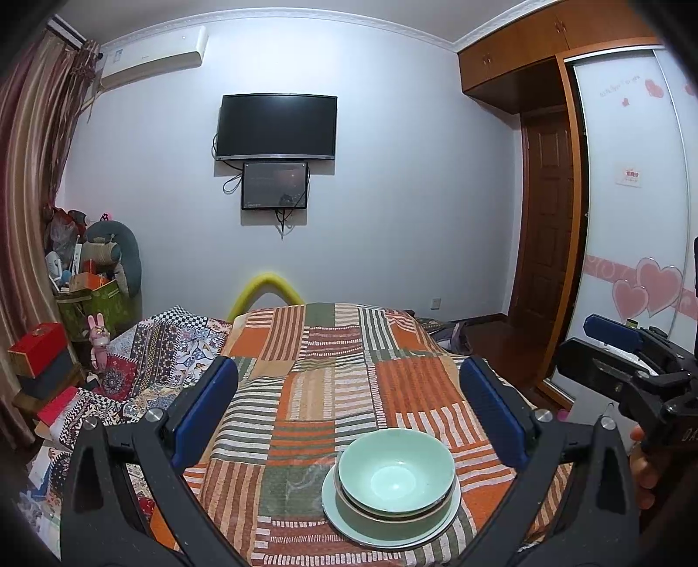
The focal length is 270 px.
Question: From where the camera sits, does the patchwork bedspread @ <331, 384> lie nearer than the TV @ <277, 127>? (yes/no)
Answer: Yes.

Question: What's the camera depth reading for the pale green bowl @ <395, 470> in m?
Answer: 0.30

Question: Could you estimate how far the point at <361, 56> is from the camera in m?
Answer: 1.41

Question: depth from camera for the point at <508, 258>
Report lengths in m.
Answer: 2.21

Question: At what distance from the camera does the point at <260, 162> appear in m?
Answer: 1.41

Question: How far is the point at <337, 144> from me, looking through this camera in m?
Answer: 1.56

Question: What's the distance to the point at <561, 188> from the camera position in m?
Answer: 1.53

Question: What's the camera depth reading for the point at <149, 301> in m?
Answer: 1.46

